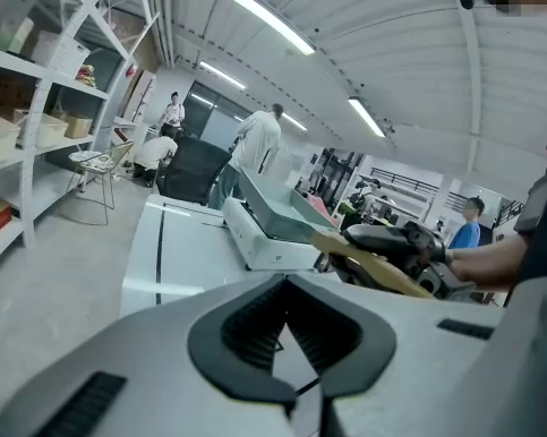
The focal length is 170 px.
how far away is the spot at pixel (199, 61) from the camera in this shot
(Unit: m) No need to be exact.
3.17 m.

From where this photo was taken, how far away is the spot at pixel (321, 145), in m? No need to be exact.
4.45 m.

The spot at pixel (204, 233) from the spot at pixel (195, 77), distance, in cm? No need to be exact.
564 cm.

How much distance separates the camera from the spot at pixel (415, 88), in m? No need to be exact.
1.52 m.

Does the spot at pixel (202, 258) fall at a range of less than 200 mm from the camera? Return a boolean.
False

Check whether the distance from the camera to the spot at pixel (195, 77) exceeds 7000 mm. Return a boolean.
False

